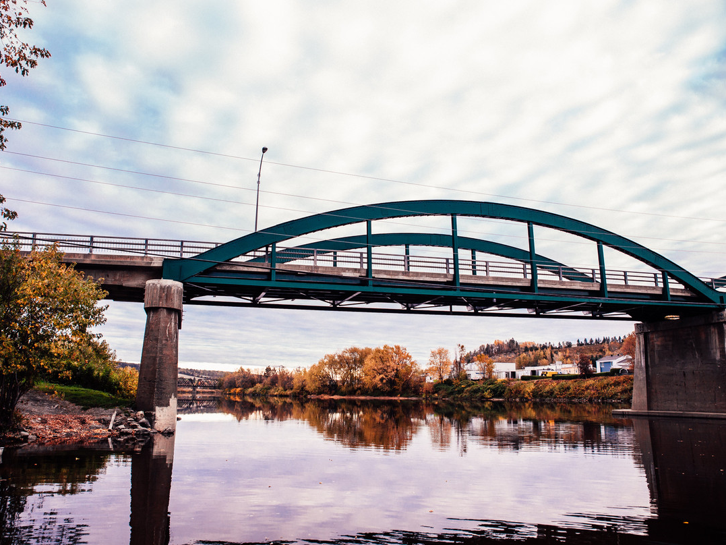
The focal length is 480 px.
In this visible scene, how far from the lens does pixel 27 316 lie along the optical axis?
18161 mm

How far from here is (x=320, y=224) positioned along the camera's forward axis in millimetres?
28498

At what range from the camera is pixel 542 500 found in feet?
34.8

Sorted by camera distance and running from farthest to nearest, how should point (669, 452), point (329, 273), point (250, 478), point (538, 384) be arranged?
point (538, 384)
point (329, 273)
point (669, 452)
point (250, 478)

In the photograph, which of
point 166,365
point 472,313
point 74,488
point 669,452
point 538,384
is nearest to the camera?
point 74,488

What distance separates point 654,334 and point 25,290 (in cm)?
4391

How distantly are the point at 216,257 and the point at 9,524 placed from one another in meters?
19.5

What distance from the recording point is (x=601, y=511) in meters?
9.74

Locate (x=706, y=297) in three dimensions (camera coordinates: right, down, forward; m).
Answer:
(26.48, 1.89, 37.12)

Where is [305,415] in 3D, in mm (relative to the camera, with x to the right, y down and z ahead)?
(-4849, 12104, 40622)

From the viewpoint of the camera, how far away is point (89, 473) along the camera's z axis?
1234 centimetres

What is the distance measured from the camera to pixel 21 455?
15.0 meters

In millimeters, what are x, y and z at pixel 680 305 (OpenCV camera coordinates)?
(23221, 2387, 35176)

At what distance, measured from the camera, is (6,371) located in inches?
681

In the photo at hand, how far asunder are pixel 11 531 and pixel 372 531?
5.75 meters

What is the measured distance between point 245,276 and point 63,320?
1064cm

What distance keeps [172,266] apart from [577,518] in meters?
22.5

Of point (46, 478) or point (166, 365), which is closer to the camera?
point (46, 478)

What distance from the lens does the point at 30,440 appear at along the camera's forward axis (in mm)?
18537

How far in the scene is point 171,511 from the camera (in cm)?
916

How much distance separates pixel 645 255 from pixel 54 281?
124 ft

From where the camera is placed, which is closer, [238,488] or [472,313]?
[238,488]

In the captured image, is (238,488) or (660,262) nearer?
(238,488)
